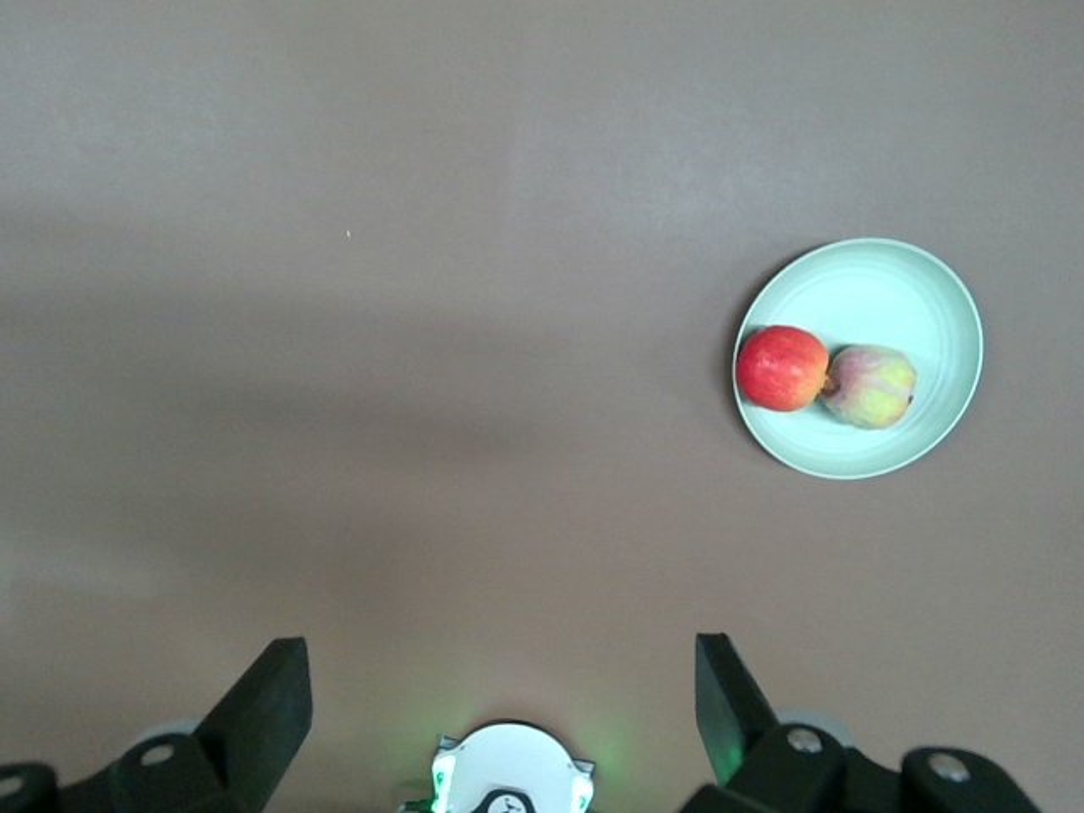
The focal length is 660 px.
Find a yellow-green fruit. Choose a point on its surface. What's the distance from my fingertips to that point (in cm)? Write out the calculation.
Where the fingertips would meet: at (502, 647), depth ≈ 16.4 cm
Yellow-green fruit: at (868, 390), depth ≈ 56.2 cm
Forward = object depth - fingertip depth = 56.2 - 16.4 = 39.8 cm
Right of the fingertips ≈ 28.8 cm
Down from the fingertips ≈ -7.6 cm
Distance = √(forward² + right² + down²) = √(39.8² + 28.8² + (-7.6)²) = 49.7 cm
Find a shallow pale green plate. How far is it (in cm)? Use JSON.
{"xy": [871, 288], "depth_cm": 60.7}
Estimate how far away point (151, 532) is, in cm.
72.5
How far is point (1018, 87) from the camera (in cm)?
55.6
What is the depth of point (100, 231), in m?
0.643
